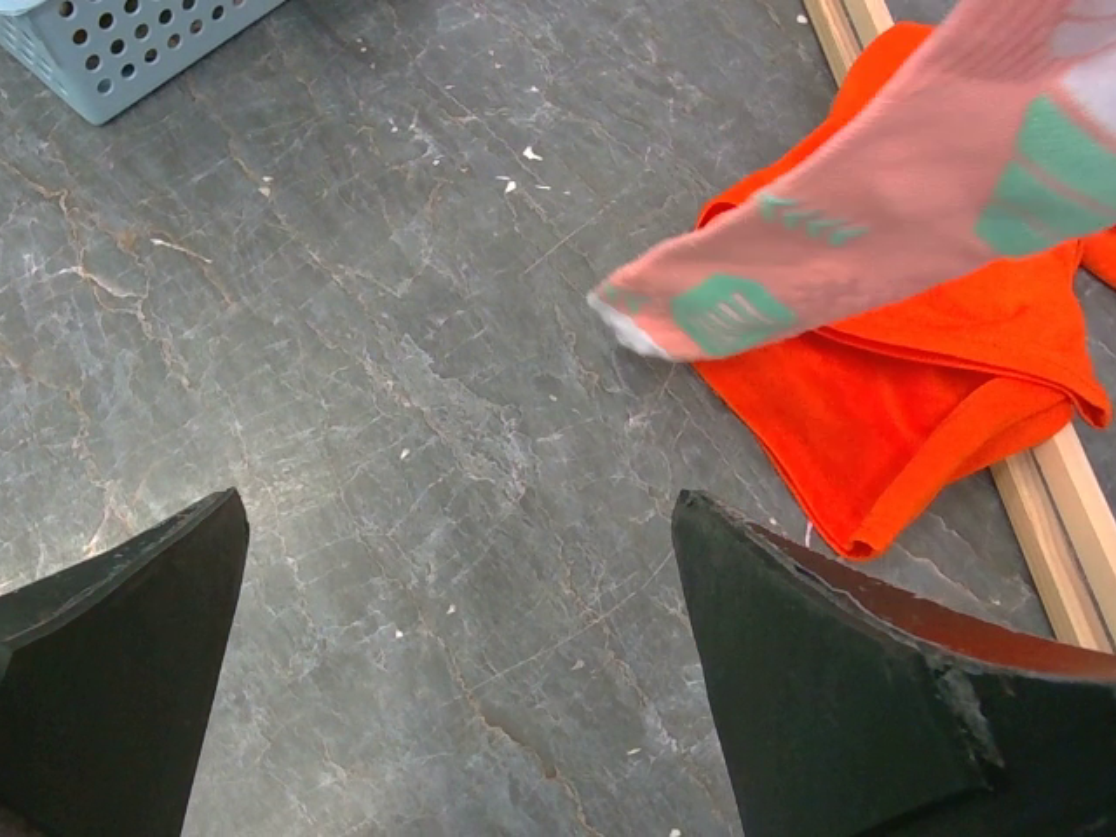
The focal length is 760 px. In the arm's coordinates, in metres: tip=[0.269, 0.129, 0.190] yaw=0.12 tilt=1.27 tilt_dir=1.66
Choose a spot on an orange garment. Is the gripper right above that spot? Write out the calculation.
Orange garment: at (909, 393)
Where the gripper would land: (430, 622)
Error right in the image ≈ 0.224 m
Error up in the image ≈ 0.105 m
Image right, in the arm's axes = (cos(yaw), sin(yaw)) = (cos(0.12), sin(0.12)) = (0.993, 0.120)
Image up, in the arm's axes = (-sin(yaw), cos(yaw)) = (-0.120, 0.993)
Move = error right × image right + error up × image up = 0.224 × (0.993, 0.120) + 0.105 × (-0.120, 0.993) = (0.210, 0.131) m
Target = tip + move = (0.269, 0.129) + (0.210, 0.131) = (0.479, 0.260) m
Distance to move = √(0.210² + 0.131²) = 0.248 m
Lined up (within 0.02 m)? 0.248 ≥ 0.02, so no
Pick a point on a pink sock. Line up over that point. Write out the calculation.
Pink sock: at (1027, 138)
Where the gripper would land: (430, 622)
Error right in the image ≈ 0.144 m
Error up in the image ≈ 0.097 m
Image right, in the arm's axes = (cos(yaw), sin(yaw)) = (cos(0.12), sin(0.12)) = (0.993, 0.120)
Image up, in the arm's axes = (-sin(yaw), cos(yaw)) = (-0.120, 0.993)
Move = error right × image right + error up × image up = 0.144 × (0.993, 0.120) + 0.097 × (-0.120, 0.993) = (0.131, 0.114) m
Target = tip + move = (0.269, 0.129) + (0.131, 0.114) = (0.400, 0.243) m
Distance to move = √(0.131² + 0.114²) = 0.174 m
Lined up before moving (within 0.02 m)? 0.174 ≥ 0.02, so no
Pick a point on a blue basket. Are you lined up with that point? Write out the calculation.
Blue basket: at (103, 47)
Where the gripper would land: (430, 622)
Error right in the image ≈ -0.165 m
Error up in the image ≈ 0.267 m
Image right, in the arm's axes = (cos(yaw), sin(yaw)) = (cos(0.12), sin(0.12)) = (0.993, 0.120)
Image up, in the arm's axes = (-sin(yaw), cos(yaw)) = (-0.120, 0.993)
Move = error right × image right + error up × image up = -0.165 × (0.993, 0.120) + 0.267 × (-0.120, 0.993) = (-0.196, 0.245) m
Target = tip + move = (0.269, 0.129) + (-0.196, 0.245) = (0.073, 0.374) m
Distance to move = √((-0.196)² + 0.245²) = 0.314 m
Lined up (within 0.02 m)? 0.314 ≥ 0.02, so no
